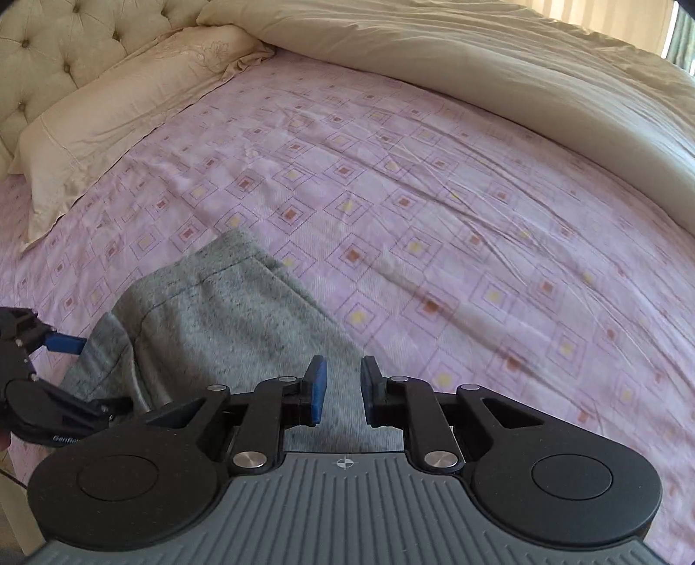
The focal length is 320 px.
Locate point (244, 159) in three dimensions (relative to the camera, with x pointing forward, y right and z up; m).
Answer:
(0.400, -0.135, 0.179)

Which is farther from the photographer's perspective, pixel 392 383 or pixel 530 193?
pixel 530 193

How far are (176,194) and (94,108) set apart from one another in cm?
35.2

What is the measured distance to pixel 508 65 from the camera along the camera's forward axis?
413 mm

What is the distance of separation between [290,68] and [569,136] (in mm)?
564

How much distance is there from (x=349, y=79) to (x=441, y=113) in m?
0.201

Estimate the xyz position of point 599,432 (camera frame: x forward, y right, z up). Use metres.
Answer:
(0.201, 0.229, -0.126)

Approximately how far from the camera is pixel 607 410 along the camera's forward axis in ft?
0.686

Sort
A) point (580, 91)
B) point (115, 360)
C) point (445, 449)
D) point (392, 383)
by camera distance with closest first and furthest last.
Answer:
point (445, 449)
point (392, 383)
point (115, 360)
point (580, 91)

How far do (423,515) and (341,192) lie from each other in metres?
0.344

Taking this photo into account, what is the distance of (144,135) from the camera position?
490mm

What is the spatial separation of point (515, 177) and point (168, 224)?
0.442 meters

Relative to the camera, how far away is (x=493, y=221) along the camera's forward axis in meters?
0.322

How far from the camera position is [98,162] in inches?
17.57

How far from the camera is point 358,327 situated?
0.272 metres

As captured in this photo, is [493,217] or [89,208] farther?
[89,208]

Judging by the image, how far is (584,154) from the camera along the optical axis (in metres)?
0.375

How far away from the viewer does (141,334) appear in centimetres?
23.0

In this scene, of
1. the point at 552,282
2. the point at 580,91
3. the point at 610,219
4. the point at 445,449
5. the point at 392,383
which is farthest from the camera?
the point at 580,91

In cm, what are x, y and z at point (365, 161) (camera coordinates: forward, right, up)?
(38.2, 2.7, 16.3)

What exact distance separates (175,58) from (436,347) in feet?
2.447

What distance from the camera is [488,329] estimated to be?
10.27 inches

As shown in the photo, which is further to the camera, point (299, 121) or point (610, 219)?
point (299, 121)
